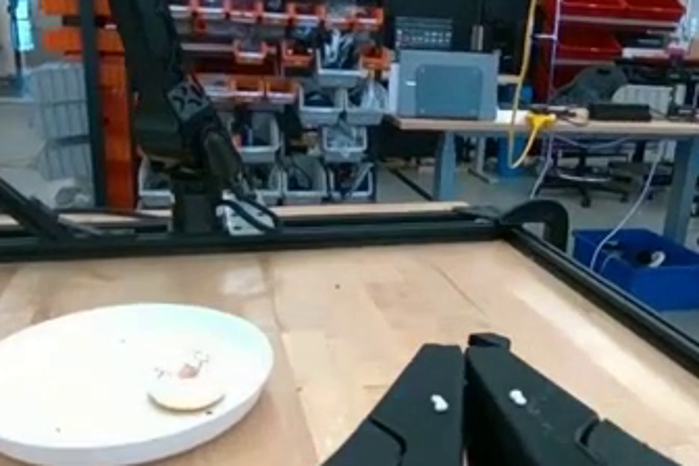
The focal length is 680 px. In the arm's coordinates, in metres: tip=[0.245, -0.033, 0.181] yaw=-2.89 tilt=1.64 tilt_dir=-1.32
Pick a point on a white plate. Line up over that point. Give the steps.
White plate: at (55, 404)
Spot straight below the gripper: below the picture
Gap right in the picture ~ -0.223 m
Gap up in the picture ~ 0.282 m
Picture right, in the arm's axes = (cos(yaw), sin(yaw)) = (cos(-2.89), sin(-2.89)) = (-0.969, -0.249)
Picture up, in the arm's axes = (-sin(yaw), cos(yaw)) = (0.249, -0.969)
Move = gap right * picture right + gap up * picture up = -0.223 * (-0.969, -0.249) + 0.282 * (0.249, -0.969) = (0.286, -0.218) m
Goal = tip + move = (0.245, -0.033) + (0.286, -0.218) = (0.531, -0.251) m
Distance to move = sqrt(0.286**2 + (-0.218)**2) = 0.360 m
Lined up before the move (within 0.02 m)? 0.360 >= 0.02, so no
